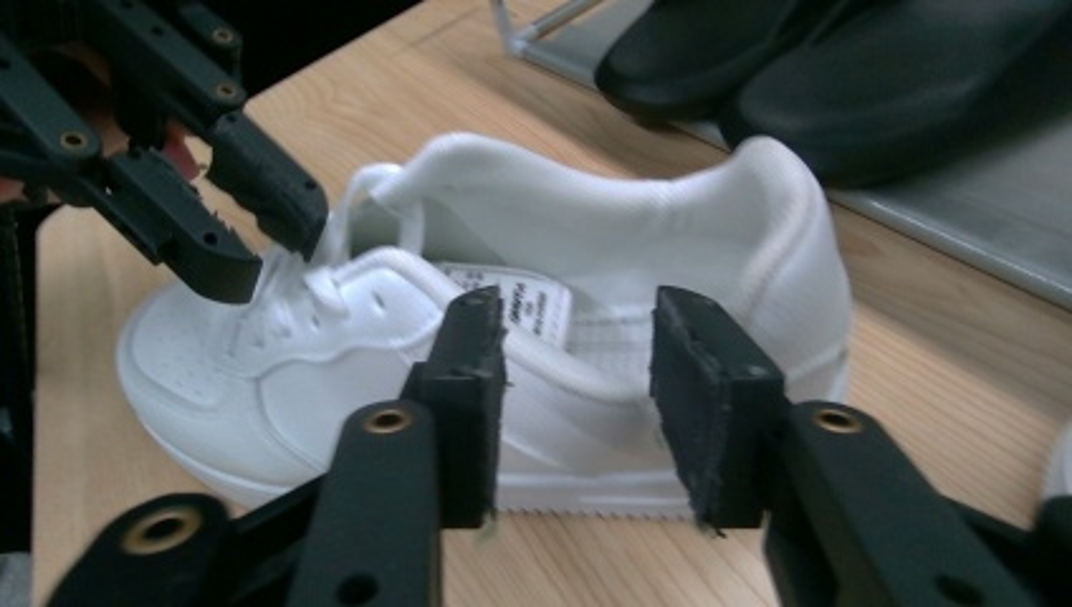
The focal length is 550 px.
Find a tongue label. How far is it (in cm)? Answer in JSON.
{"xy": [537, 299], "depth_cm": 18.3}
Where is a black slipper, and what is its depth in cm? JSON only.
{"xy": [936, 74], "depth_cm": 22.3}
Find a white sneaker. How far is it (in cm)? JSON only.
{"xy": [246, 378], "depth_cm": 18.1}
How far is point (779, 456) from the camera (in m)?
0.07
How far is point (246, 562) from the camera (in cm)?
6.1
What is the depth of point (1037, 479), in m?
0.16
